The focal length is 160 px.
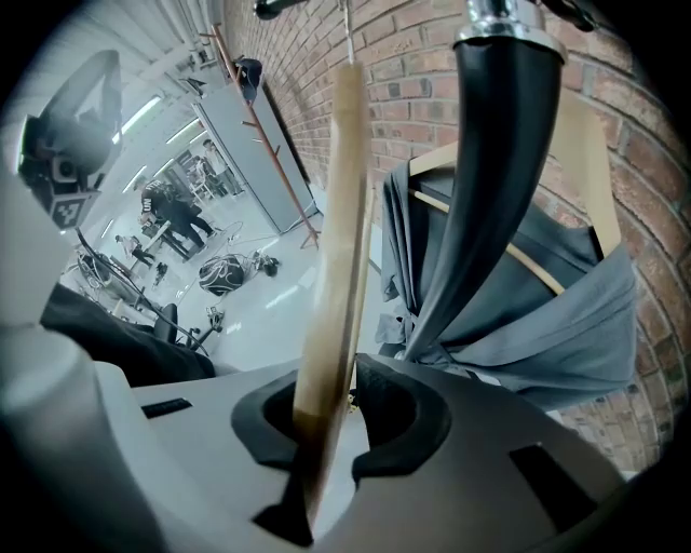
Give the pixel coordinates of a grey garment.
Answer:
(540, 314)

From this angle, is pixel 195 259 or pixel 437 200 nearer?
pixel 437 200

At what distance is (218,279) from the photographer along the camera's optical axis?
49.09 inches

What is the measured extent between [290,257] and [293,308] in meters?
0.538

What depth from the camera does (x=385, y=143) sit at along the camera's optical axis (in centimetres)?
45.5

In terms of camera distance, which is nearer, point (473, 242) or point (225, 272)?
point (473, 242)

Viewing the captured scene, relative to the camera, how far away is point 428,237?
0.937 ft

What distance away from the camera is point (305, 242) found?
1.501 meters

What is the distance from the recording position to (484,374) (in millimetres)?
236

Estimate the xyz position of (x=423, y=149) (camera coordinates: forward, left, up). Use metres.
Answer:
(0.357, -0.215, 0.340)

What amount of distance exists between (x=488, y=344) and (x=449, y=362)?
0.632 ft

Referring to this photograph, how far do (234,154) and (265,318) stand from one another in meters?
1.393

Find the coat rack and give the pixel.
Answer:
[503,162]

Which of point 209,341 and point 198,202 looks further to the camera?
point 198,202

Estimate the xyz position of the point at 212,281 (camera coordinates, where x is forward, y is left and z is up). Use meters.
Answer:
(1.217, 1.173, -0.063)

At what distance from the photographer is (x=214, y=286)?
1.303 m

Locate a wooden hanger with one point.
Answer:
[339,215]

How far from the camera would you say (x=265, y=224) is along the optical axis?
2.061 metres

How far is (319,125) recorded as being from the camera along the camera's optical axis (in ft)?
2.352

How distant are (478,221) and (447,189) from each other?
0.125 meters
